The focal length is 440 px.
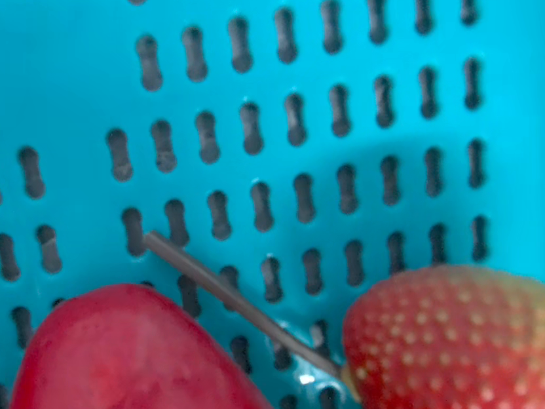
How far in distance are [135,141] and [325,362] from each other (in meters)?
0.06

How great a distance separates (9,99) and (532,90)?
0.333 ft

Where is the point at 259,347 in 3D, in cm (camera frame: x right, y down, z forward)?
(-0.3, 2.9, 9.7)

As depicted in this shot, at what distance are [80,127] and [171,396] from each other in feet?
0.16

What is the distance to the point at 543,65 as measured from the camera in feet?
0.33

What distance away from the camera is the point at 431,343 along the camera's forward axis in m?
0.08

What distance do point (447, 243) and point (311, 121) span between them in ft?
0.12

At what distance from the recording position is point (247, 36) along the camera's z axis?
0.289ft

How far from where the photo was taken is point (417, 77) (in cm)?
9.7

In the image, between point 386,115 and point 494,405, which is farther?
point 386,115

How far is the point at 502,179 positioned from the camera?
4.13 inches

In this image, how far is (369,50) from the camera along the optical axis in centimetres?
9.4

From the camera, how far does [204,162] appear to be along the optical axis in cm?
8.8

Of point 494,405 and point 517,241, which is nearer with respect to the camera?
point 494,405

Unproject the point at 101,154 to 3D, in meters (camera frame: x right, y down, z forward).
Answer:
(-0.034, -0.009, 0.083)

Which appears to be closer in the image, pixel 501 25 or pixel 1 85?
pixel 1 85

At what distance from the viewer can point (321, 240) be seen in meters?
0.10

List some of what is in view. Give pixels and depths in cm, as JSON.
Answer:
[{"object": "teal basket", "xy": [67, 12], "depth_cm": 7.8}]
